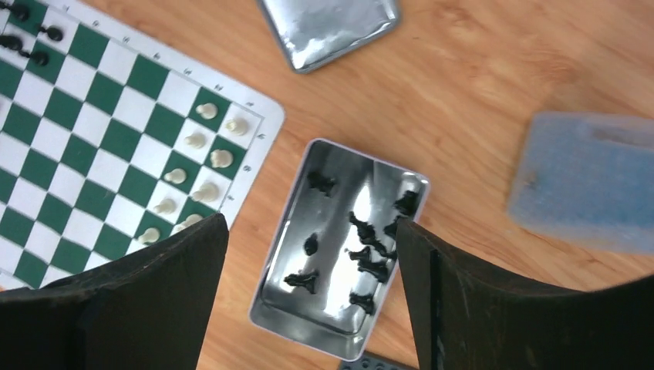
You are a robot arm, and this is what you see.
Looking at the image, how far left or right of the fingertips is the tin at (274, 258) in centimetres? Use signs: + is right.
-4.8

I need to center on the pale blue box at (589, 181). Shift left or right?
right

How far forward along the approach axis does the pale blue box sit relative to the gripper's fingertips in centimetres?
7.0

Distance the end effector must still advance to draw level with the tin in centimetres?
8.3

